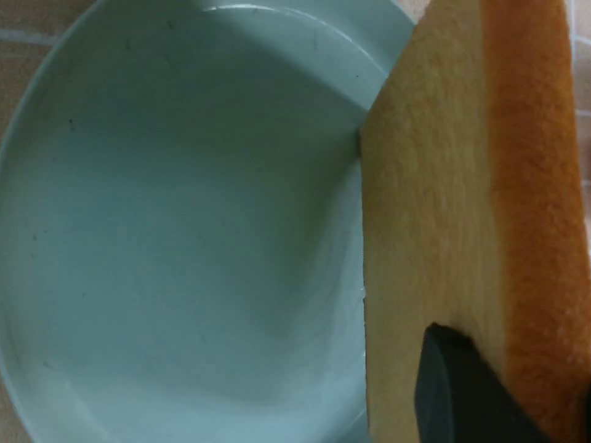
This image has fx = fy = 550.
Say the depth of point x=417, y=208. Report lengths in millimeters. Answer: 144 millimeters
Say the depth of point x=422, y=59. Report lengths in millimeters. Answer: 141 millimeters
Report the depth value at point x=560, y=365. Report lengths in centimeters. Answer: 9.1 centimeters
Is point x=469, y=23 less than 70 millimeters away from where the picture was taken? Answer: No
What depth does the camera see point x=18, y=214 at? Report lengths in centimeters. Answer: 14.4 centimeters
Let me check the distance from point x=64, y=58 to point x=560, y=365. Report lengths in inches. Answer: 5.4 inches
